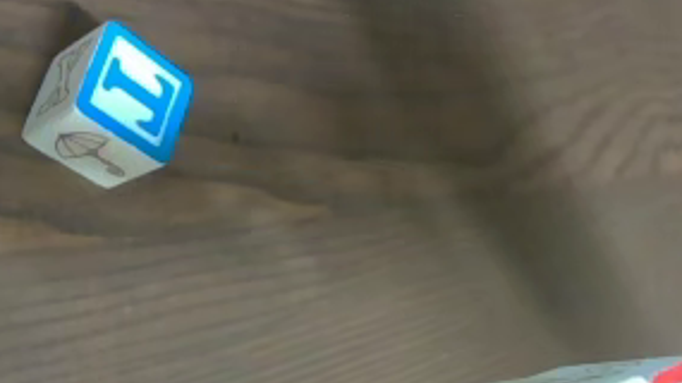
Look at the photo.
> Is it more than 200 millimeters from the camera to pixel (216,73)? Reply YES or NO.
YES.
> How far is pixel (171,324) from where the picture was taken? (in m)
0.240 meters.
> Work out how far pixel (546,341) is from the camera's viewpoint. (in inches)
16.2 inches.
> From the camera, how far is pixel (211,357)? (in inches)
9.8 inches.
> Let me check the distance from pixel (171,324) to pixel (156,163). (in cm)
5.6 centimeters.
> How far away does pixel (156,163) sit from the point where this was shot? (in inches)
8.4 inches.
